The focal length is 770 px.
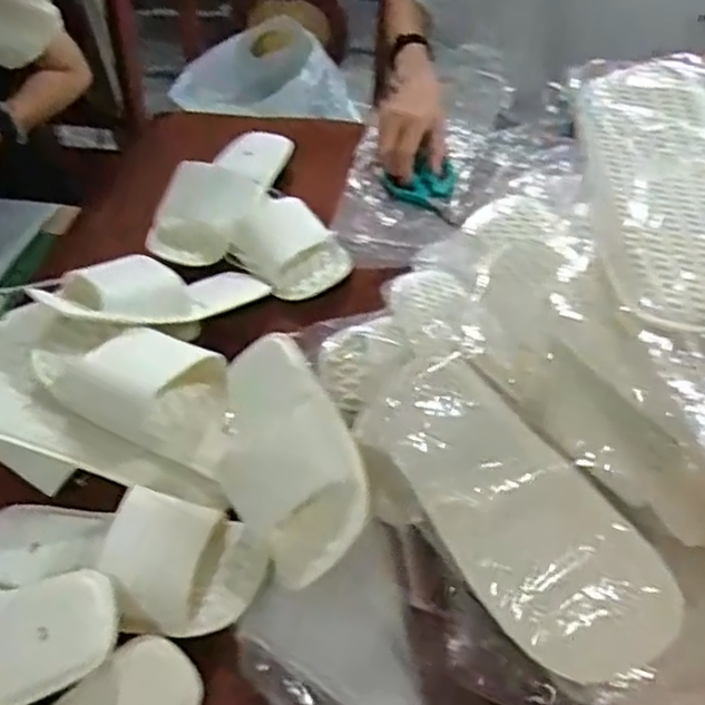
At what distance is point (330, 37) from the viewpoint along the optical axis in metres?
1.417

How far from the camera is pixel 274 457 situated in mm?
619

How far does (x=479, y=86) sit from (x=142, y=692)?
35.80 inches

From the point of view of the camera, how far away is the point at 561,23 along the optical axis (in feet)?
3.341

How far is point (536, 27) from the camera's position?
1.031m

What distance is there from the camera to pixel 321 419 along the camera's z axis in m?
0.617

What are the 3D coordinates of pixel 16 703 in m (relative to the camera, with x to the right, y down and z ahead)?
(-0.229, 0.239, 0.522)

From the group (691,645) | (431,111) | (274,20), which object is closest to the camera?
(691,645)

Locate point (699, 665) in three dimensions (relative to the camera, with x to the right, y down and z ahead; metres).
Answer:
(0.207, 0.186, 0.454)

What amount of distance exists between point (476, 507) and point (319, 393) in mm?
188

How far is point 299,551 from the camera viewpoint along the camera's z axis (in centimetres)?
56.6

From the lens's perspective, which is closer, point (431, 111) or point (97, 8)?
point (431, 111)

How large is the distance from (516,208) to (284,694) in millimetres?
435

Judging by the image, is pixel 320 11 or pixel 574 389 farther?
pixel 320 11

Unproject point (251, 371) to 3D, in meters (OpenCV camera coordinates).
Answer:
(-0.092, 0.017, 0.698)

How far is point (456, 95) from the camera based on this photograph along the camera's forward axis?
1.071m

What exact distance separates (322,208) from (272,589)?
511 mm

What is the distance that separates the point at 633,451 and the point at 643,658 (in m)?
0.119

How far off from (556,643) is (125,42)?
1422mm

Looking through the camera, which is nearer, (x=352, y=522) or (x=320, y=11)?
(x=352, y=522)

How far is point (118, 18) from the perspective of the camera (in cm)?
145.9

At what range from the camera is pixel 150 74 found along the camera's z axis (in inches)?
62.73

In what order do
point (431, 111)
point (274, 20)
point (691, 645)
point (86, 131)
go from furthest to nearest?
point (86, 131)
point (274, 20)
point (431, 111)
point (691, 645)
